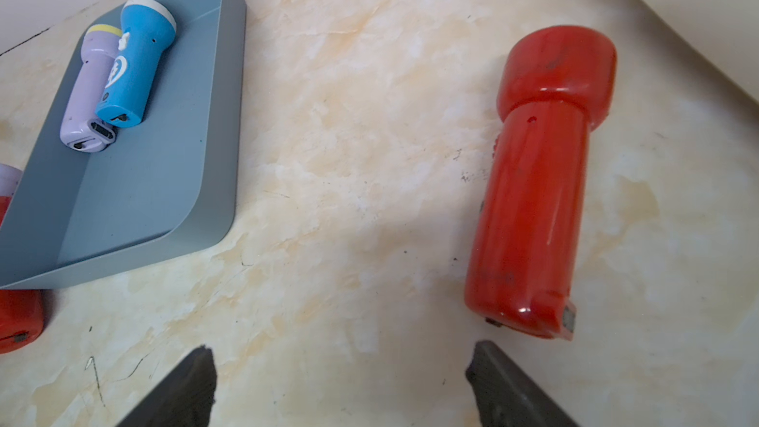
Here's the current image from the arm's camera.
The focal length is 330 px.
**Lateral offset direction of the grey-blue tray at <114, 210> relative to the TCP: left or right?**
left

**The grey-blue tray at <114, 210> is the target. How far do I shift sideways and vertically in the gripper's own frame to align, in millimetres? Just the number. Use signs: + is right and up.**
[-194, -53]

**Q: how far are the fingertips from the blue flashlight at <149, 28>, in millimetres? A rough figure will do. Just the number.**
344

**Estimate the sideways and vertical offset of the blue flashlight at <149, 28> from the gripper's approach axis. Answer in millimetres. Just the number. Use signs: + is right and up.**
[-191, 71]

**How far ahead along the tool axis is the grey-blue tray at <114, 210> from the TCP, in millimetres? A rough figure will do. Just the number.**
169

